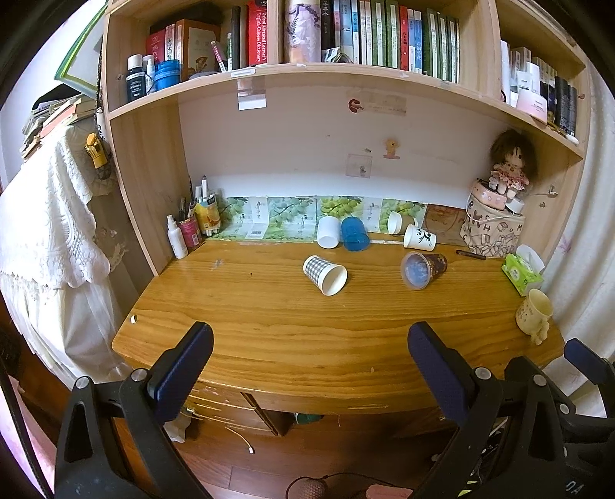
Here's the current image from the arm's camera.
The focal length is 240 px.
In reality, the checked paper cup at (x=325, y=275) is 0.061 meters wide.
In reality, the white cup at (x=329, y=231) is 0.068 meters wide.
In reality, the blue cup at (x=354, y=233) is 0.074 meters wide.
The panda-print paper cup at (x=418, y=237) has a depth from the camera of 0.609 meters.
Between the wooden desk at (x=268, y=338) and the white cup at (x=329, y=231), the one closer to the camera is the wooden desk.
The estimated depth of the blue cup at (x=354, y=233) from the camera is 0.643 meters.
